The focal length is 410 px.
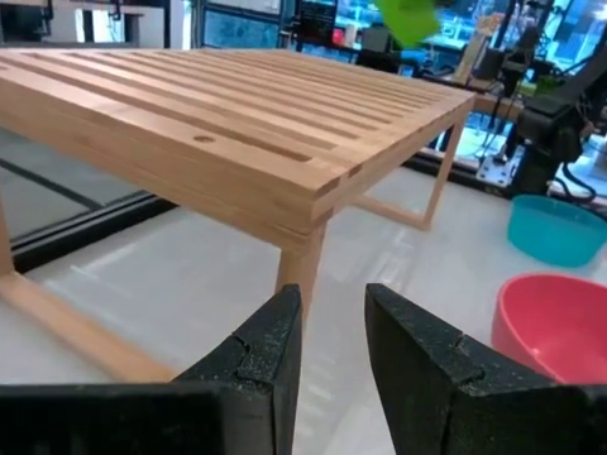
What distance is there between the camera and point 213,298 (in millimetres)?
352

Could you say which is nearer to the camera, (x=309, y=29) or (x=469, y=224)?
(x=469, y=224)

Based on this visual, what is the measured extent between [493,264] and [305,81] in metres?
0.313

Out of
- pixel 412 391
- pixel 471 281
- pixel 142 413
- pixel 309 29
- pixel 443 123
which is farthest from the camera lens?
pixel 309 29

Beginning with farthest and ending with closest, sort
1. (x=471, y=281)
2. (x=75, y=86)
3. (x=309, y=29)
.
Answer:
1. (x=309, y=29)
2. (x=471, y=281)
3. (x=75, y=86)

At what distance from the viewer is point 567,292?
0.314 metres

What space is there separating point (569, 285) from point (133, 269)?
0.364 m

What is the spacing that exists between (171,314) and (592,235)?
1.571 feet

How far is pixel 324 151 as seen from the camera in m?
0.177

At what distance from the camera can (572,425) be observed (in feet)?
0.125

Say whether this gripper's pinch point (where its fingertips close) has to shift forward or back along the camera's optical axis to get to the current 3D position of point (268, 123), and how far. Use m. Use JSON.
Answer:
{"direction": "forward", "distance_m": 0.092}

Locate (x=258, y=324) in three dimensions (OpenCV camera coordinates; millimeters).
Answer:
(-9, 19, 80)

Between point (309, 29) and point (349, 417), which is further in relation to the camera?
point (309, 29)

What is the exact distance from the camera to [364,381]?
0.296 m

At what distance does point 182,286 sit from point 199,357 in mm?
87

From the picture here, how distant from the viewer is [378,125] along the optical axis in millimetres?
235

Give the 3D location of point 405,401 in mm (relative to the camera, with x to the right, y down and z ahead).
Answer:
(20, 33, 79)

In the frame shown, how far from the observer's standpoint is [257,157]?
6.28 inches

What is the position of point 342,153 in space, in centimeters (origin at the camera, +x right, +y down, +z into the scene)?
(1.6, -3.2, 17.8)

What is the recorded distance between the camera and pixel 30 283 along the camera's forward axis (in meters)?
0.309

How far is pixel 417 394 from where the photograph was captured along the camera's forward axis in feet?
0.238

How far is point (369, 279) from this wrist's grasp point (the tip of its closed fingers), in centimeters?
31.2

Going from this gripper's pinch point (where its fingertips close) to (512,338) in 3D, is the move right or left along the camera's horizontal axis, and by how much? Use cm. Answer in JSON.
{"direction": "right", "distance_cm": 11.6}

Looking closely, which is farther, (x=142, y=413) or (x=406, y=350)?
(x=406, y=350)

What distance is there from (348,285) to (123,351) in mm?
211

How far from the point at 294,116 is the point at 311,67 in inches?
8.68

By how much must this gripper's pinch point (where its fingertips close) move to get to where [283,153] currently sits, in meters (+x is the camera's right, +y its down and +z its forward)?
(-0.016, -0.051, 0.062)
